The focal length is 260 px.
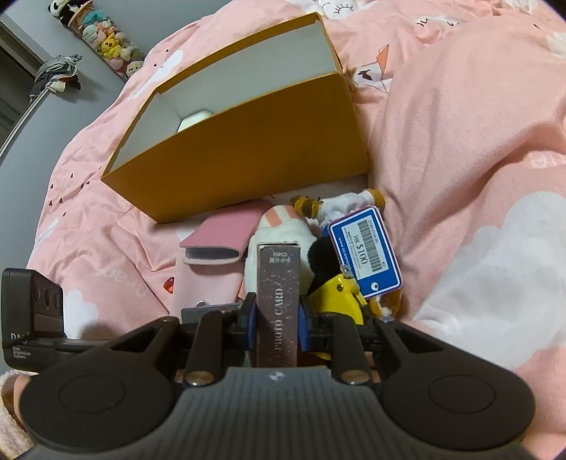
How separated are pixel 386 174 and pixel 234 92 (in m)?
0.30

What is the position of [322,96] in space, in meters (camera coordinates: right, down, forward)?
(0.032, -0.108, 0.180)

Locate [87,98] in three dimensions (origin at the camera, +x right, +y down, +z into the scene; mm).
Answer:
(-1381, -994, 1320)

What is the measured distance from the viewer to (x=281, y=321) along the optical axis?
11.8cm

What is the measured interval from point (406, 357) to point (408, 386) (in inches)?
0.49

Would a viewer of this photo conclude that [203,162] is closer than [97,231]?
Yes

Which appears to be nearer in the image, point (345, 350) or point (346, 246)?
point (345, 350)

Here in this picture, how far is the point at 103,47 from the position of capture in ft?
4.16

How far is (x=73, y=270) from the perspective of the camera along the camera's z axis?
0.930 ft

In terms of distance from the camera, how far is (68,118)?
1.18m

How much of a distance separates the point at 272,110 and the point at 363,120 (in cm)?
14.1

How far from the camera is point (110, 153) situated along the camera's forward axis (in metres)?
0.52

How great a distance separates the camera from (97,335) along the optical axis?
0.22 metres

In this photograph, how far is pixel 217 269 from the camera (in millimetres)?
260

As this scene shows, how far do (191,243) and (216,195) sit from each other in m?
0.07

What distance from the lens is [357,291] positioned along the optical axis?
0.527 ft

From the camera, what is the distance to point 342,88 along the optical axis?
0.17m

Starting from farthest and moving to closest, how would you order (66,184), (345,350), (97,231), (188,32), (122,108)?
(188,32)
(122,108)
(66,184)
(97,231)
(345,350)

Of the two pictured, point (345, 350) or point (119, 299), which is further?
point (119, 299)

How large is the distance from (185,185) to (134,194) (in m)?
0.08

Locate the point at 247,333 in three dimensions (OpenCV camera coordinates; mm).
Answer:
(-12, 35, 91)

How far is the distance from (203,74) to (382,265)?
38.9 cm

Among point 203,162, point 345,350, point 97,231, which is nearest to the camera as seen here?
point 345,350
